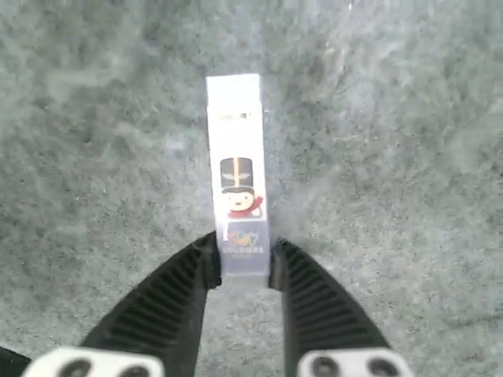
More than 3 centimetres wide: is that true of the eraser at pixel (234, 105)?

no

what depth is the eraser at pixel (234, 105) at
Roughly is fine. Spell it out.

eleven centimetres

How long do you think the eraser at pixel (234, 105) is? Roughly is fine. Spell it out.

seven centimetres

